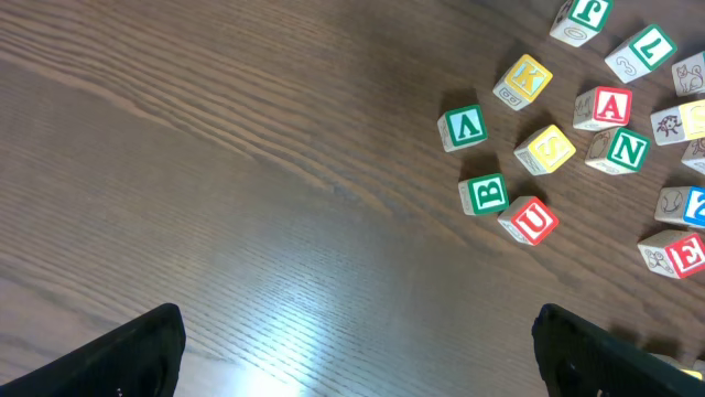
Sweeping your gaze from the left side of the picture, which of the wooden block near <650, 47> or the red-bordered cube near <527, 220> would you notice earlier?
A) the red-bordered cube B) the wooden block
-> A
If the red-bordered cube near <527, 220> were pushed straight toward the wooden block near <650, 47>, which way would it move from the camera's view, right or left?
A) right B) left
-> A
